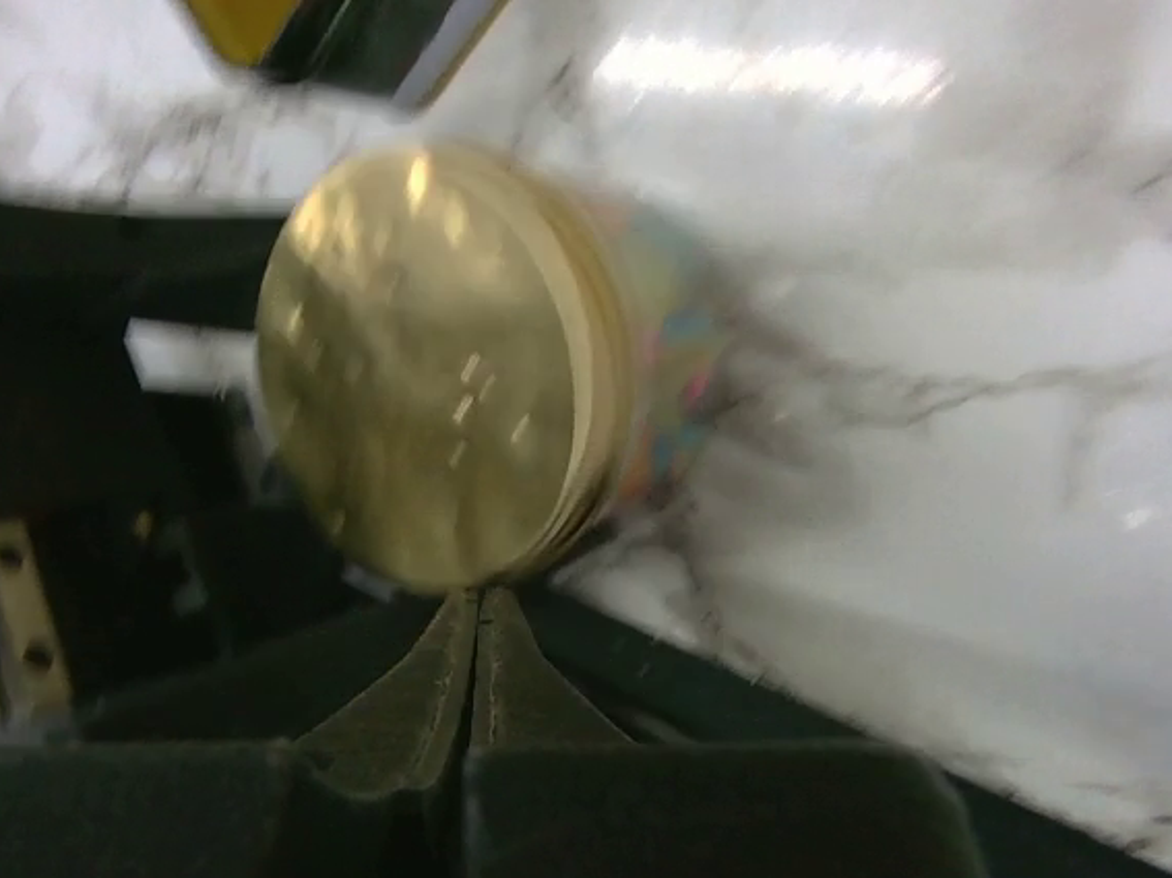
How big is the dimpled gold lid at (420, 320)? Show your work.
Physical size ≈ 8.0 cm
Edge pixels: (415, 149), (428, 589)
Size in pixels = √((428 - 415)² + (589 - 149)²) = 440 px
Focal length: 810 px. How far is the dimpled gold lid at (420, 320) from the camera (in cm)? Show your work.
Depth = focal length × physical size / size in pixels = 810 × 8.0 / 440 = 14.7 cm
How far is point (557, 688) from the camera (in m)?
0.095
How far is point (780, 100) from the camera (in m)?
0.165
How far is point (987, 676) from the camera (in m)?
0.171
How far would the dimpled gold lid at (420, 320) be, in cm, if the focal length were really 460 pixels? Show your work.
Depth = focal length × physical size / size in pixels = 460 × 8.0 / 440 = 8.4 cm
